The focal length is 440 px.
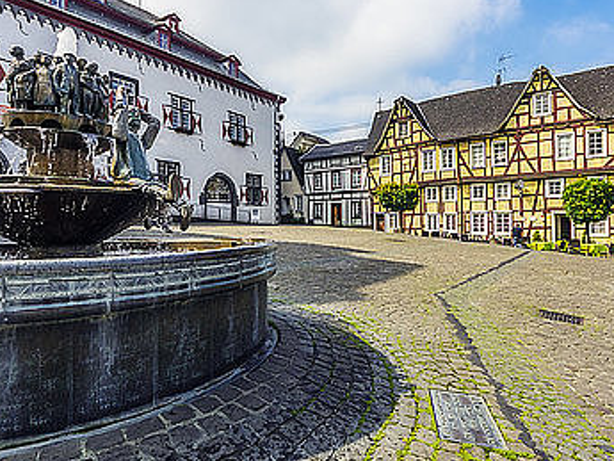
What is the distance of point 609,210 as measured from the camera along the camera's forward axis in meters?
22.3

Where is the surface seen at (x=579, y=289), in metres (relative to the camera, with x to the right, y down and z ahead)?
(7.14, 1.53, 10.87)

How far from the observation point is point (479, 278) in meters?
12.1

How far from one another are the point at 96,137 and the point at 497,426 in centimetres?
617

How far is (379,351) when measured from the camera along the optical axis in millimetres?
5555

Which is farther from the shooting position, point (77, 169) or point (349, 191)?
point (349, 191)

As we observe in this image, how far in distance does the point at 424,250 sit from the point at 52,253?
52.2ft

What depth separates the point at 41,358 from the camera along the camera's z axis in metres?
3.12

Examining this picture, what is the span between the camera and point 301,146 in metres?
50.3

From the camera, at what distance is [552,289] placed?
35.5ft

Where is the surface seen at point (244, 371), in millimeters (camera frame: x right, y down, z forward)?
(-544, 1293, 4334)

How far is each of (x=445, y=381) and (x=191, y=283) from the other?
282 cm

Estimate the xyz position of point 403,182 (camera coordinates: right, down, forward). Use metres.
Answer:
(7.70, -3.84, 34.10)

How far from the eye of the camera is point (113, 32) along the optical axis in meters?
23.0

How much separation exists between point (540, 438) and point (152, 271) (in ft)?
10.8

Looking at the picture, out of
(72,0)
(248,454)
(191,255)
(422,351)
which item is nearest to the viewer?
(248,454)

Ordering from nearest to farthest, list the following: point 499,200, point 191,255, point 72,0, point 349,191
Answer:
1. point 191,255
2. point 72,0
3. point 499,200
4. point 349,191

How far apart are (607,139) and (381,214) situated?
17601mm

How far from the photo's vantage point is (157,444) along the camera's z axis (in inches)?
123

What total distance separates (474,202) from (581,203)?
322 inches

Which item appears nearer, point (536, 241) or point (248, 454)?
point (248, 454)

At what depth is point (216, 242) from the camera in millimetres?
7139

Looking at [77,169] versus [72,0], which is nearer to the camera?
[77,169]
